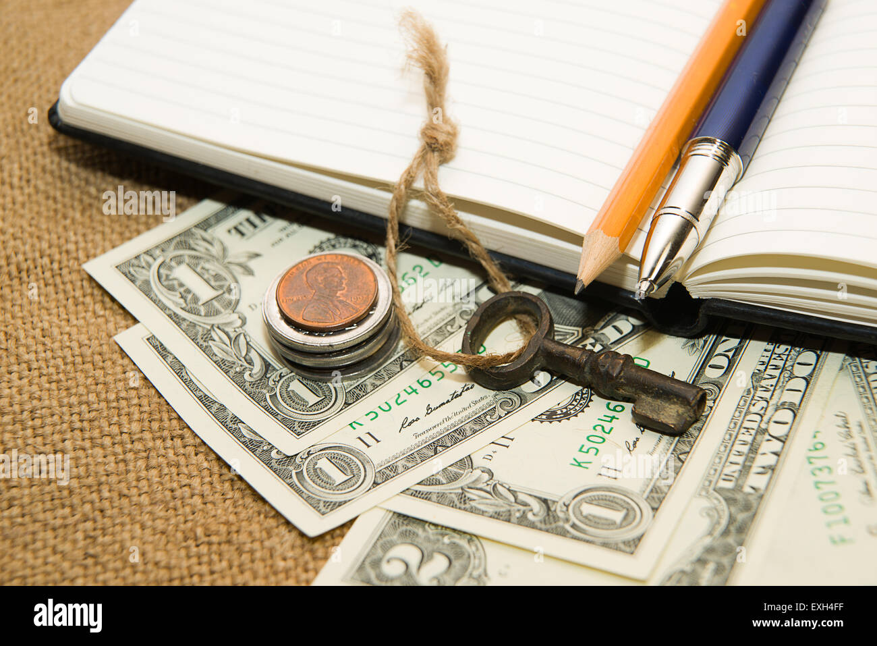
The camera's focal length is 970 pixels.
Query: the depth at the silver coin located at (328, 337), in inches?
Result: 7.2 in.
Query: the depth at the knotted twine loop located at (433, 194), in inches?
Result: 7.3 in.
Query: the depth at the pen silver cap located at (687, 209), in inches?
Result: 6.8 in.
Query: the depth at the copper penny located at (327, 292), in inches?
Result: 7.4 in.
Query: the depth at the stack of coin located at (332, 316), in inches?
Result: 7.3 in.
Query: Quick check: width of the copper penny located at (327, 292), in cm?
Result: 2.0 cm.
